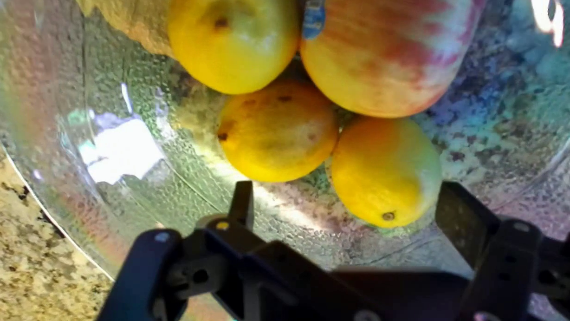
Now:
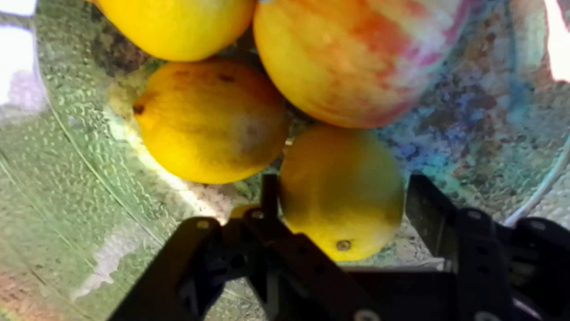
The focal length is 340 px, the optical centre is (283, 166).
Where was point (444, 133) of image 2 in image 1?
[479, 95]
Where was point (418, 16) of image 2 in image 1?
[437, 33]
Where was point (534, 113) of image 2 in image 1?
[564, 60]
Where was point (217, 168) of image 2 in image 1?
[289, 170]
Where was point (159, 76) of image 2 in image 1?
[232, 107]
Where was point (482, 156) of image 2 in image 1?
[518, 109]
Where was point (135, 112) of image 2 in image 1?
[220, 139]
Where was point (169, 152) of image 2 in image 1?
[253, 166]
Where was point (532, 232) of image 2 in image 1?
on the gripper
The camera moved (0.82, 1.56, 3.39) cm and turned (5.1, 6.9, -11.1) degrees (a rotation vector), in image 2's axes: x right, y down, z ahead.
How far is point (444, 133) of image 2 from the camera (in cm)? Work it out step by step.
Same point in image 1: (479, 95)
Lens distortion: small
Corrected for the turn = (479, 95) rotated by (-5.1, -6.9, 11.1) degrees = (433, 162)
Parallax in y = 162 − 133 = 29 px
Pixels from centre = 162 − 166 = -4 px
Depth = (focal length × move down − pixels from centre × move ahead) / parallax = (340 × 1.56 − (-4) × 3.39) / 29 = (530.4 − (-13.56)) / 29 = 543.96 / 29 = 18.8 cm
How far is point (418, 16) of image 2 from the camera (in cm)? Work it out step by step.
Same point in image 1: (437, 33)
Lens distortion: small
Corrected for the turn = (437, 33) rotated by (-5.1, -6.9, 11.1) degrees = (405, 98)
Parallax in y = 98 − 16 = 82 px
Pixels from centre = 98 − 166 = -68 px
Depth = (focal length × move down − pixels from centre × move ahead) / parallax = (340 × 1.56 − (-68) × 3.39) / 82 = (530.4 − (-230.52)) / 82 = 760.92 / 82 = 9.3 cm
